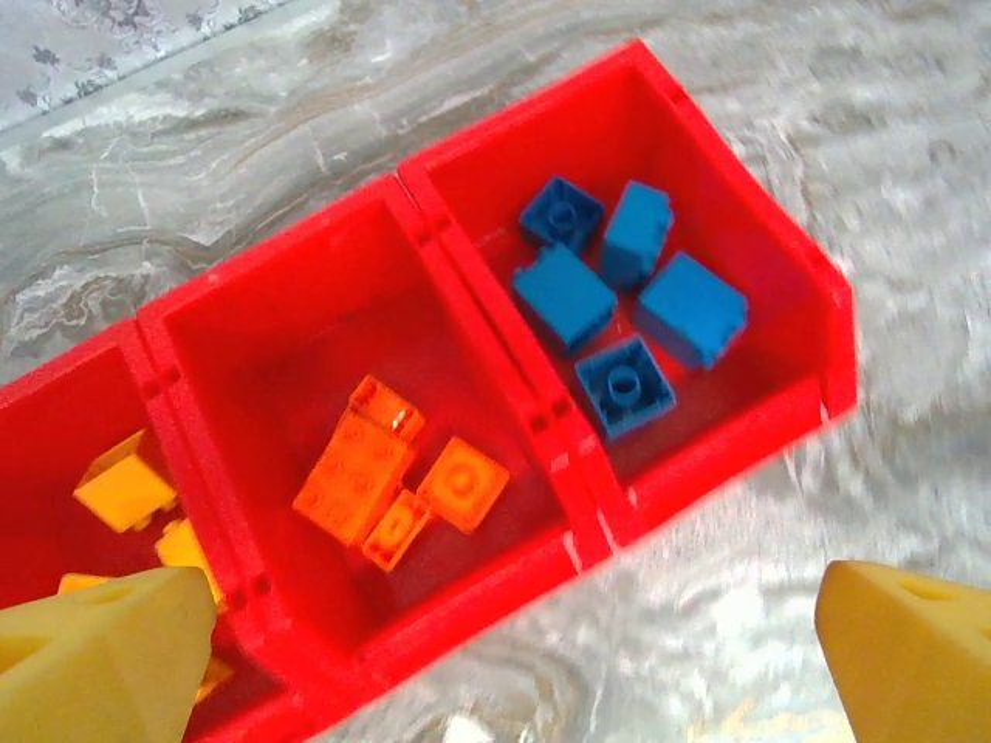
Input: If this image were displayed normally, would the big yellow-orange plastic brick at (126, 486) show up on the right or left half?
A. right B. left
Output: B
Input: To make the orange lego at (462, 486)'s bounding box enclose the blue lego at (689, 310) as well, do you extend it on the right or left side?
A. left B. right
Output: B
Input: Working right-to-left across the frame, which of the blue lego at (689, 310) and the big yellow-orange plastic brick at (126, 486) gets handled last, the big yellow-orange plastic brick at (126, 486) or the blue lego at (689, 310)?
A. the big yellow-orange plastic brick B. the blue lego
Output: A
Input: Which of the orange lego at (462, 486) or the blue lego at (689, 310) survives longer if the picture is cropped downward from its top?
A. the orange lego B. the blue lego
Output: A
